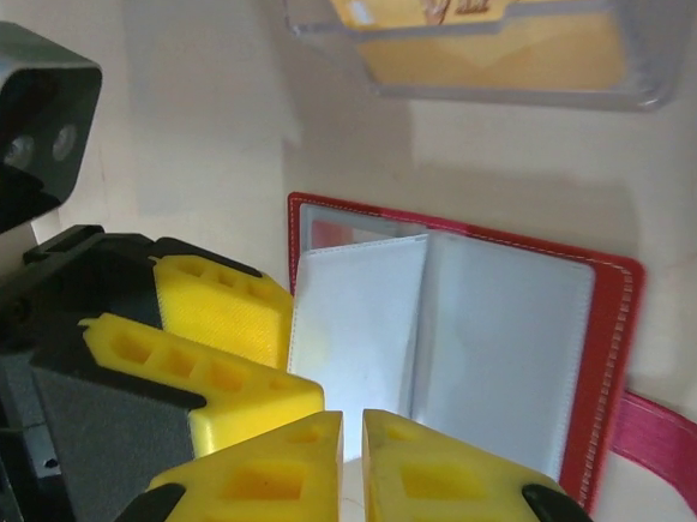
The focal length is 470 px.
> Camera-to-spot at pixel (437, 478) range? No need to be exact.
71 mm.
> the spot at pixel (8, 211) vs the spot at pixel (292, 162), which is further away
The spot at pixel (292, 162).
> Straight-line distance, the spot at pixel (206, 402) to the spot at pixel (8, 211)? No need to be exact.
65 mm.
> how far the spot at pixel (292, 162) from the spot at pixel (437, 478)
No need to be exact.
190 mm.
